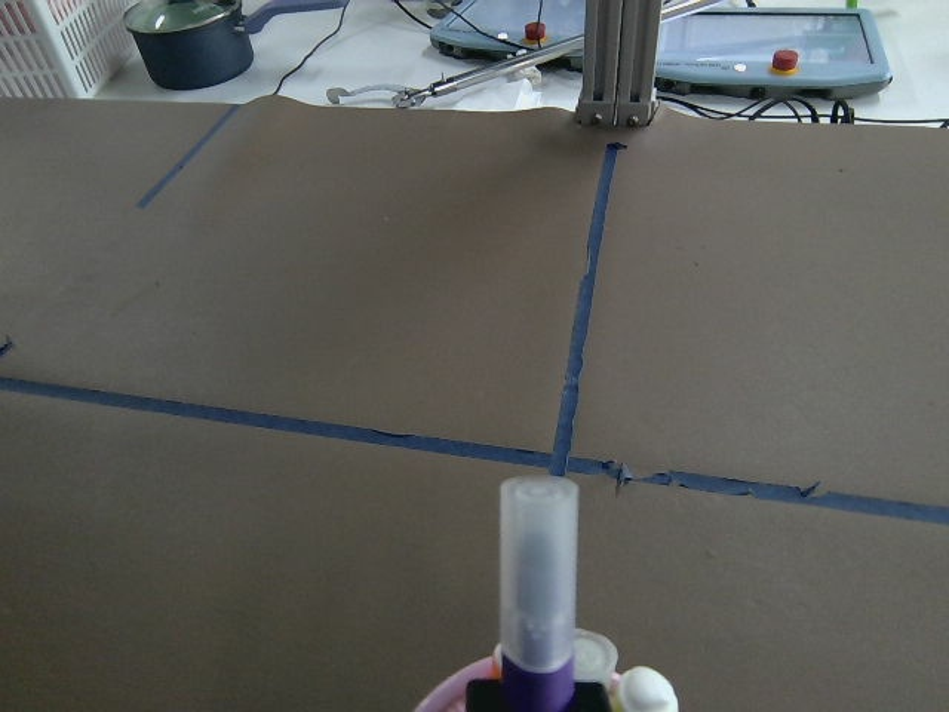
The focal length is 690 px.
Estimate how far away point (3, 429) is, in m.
0.429
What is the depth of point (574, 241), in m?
0.519
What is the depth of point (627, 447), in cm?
38.4
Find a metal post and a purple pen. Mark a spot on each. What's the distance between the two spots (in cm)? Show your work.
Metal post: pixel (616, 61), depth ≈ 57.8 cm
Purple pen: pixel (537, 595), depth ≈ 13.9 cm
Gap across the image ≈ 31.4 cm
Depth gap = 57.8 - 13.9 = 43.9 cm
Straight-line distance = √(gap across the image² + depth gap²) = √(31.4² + 43.9²) = 54.0 cm
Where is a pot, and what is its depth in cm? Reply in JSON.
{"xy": [186, 36], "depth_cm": 95.4}
